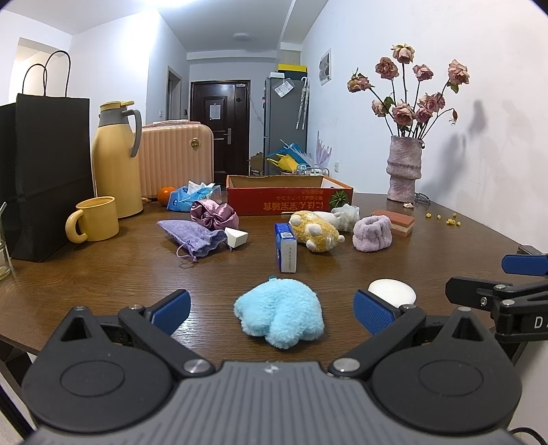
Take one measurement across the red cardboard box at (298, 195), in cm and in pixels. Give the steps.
Physical span: about 32.5 cm
Edge pixels: (227, 195), (352, 195)
Span in pixels = 352 - 227 = 125 px
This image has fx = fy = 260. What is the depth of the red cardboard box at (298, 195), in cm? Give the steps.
Depth = focal length * physical span / span in pixels = 260 * 32.5 / 125 = 67.6 cm
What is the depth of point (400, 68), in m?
1.04
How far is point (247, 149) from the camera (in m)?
4.92
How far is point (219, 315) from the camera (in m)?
0.28
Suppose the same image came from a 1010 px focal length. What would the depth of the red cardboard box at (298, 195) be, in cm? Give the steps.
Depth = focal length * physical span / span in pixels = 1010 * 32.5 / 125 = 262.6 cm
